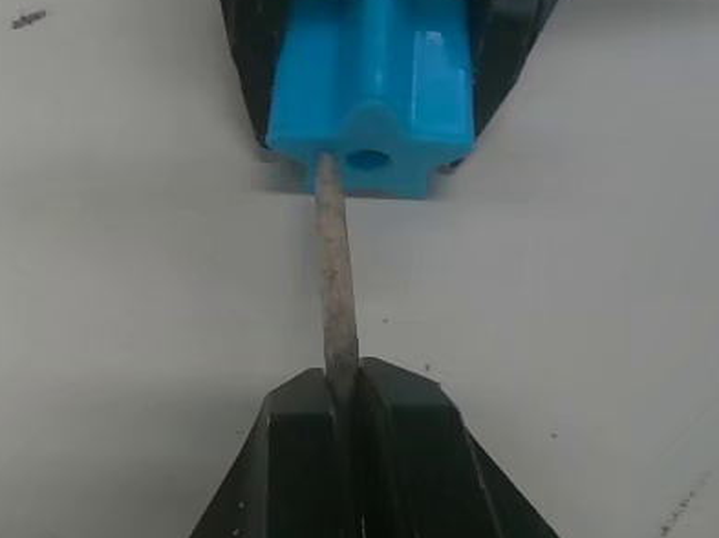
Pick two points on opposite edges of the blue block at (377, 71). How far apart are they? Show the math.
Physical size ~ 3.2 cm
Edges: (279, 58), (470, 84)
Apparent size = sqrt((470 - 279)**2 + (84 - 58)**2) = 193 px
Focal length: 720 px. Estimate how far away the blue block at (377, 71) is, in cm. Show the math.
Depth = focal length * physical size / apparent size = 720 * 3.2 / 193 = 11.9 cm
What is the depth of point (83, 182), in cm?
14.3
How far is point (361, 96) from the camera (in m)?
0.111
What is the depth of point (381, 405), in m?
0.078
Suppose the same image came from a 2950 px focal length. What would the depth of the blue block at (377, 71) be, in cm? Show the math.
Depth = focal length * physical size / apparent size = 2950 * 3.2 / 193 = 48.9 cm
